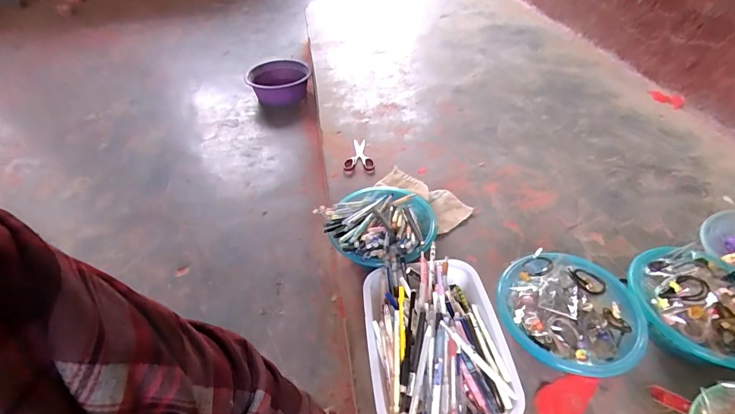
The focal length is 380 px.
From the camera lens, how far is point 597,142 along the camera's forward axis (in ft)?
3.499

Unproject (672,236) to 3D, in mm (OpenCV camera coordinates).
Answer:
(689, 67, 849)

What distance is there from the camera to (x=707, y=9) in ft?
3.858

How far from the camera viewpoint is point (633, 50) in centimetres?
141.0

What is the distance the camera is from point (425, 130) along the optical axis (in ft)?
3.763

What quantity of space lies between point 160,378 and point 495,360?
1.665ft

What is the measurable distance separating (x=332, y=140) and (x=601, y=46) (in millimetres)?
1244

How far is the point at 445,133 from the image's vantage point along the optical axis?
1.120 m

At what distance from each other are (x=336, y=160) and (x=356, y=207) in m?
0.309

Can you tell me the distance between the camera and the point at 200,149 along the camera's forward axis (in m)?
1.530

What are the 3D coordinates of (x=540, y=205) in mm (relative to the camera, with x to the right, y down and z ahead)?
(418, -3, 909)

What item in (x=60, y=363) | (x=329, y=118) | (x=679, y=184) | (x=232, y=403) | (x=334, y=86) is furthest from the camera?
(x=334, y=86)

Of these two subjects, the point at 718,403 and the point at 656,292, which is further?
the point at 656,292

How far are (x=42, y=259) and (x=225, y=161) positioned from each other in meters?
1.371

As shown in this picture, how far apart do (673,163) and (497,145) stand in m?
0.462

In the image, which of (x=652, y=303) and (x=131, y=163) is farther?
(x=131, y=163)

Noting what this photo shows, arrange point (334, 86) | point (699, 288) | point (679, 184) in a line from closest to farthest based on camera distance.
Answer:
point (699, 288) < point (679, 184) < point (334, 86)

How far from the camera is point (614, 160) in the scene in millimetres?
1009

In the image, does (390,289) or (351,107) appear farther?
(351,107)

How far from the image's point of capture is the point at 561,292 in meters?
0.643

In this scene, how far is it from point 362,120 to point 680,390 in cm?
99.5

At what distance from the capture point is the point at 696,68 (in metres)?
1.217

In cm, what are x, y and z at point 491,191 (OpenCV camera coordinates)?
(31.4, -3.9, 94.8)
